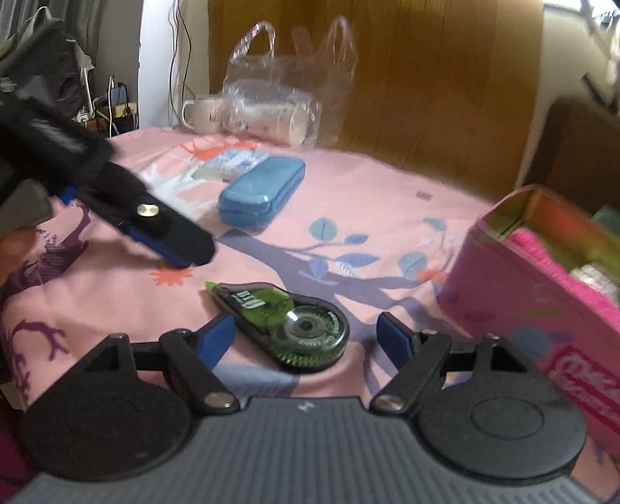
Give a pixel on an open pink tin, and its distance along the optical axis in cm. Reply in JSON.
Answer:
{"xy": [542, 310], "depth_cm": 12.1}

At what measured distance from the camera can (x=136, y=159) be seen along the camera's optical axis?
0.377 m

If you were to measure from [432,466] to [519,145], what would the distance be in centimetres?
51.4

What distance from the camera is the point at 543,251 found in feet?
0.678

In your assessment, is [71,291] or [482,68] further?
[482,68]

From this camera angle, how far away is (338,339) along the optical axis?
133 mm

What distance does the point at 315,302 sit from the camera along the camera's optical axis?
0.147 metres

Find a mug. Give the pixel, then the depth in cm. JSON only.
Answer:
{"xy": [201, 112], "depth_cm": 53.5}

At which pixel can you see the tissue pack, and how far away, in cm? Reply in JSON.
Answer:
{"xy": [233, 162], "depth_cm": 35.8}

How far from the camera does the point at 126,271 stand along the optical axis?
18.3 centimetres

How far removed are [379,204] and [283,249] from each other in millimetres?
156

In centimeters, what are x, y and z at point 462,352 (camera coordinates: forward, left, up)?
(8.1, -5.2, -3.5)

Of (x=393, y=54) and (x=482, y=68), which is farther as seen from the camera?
(x=393, y=54)

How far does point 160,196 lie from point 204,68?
585mm

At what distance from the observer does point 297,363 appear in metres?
0.132

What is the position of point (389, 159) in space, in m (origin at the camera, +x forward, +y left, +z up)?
(0.519, -0.159, 0.168)

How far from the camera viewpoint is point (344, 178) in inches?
15.62

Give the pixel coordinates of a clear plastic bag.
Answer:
(279,112)

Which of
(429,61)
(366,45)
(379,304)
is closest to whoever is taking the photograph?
(379,304)

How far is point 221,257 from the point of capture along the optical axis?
21.2 centimetres

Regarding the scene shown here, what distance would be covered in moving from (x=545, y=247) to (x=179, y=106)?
3.122 feet
